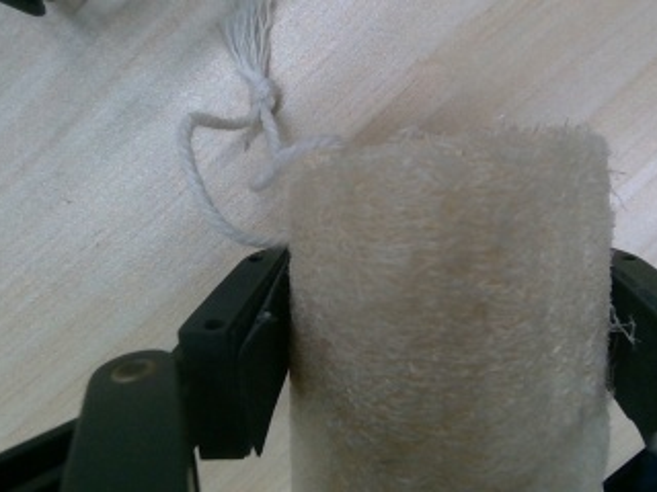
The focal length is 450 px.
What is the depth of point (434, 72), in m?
0.113
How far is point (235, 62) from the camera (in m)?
0.105
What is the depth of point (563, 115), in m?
0.121
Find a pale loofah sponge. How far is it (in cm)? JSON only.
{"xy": [452, 226], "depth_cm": 6.3}
